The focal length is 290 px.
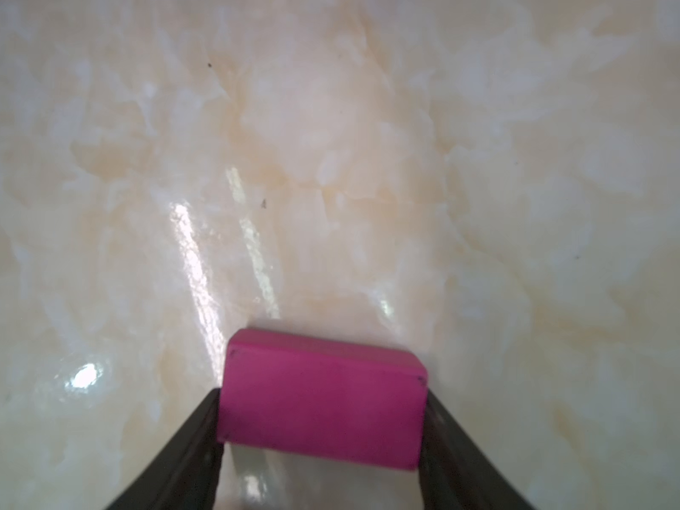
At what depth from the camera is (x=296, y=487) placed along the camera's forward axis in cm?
9.9

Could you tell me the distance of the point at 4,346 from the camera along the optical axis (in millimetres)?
94

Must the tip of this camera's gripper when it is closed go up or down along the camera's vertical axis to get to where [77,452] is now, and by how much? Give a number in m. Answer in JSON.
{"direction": "down", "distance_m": 0.017}

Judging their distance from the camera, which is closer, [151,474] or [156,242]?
[151,474]

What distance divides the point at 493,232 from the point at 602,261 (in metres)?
0.038

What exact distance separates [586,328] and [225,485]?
0.133 m

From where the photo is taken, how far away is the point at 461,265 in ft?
0.336

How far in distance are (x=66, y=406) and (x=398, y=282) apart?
0.124 m

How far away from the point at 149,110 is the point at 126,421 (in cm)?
10.4

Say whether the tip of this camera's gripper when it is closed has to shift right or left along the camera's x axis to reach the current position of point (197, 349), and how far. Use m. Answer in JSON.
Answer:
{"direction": "left", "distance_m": 0.043}

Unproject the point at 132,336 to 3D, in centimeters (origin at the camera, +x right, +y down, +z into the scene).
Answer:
(-7.4, 2.7, 9.6)

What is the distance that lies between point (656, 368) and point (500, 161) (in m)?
0.082

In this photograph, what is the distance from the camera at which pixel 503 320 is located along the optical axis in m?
0.103

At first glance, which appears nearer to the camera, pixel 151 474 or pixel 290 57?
pixel 151 474

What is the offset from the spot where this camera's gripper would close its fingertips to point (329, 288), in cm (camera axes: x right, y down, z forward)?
(0.3, -3.7, 0.3)

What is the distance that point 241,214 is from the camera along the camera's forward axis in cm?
9.9

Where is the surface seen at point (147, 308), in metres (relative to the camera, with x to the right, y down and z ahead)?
(-0.069, 0.018, 0.097)

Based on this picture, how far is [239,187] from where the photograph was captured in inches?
3.89

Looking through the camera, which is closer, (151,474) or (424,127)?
(151,474)

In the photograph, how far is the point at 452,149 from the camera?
10.3cm

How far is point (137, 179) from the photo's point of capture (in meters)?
0.097

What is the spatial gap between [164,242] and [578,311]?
0.145 meters

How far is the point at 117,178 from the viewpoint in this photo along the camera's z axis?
0.097m

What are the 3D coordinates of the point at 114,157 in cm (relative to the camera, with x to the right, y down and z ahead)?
(-8.3, -3.3, 9.7)

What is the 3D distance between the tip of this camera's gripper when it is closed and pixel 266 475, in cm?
2.9
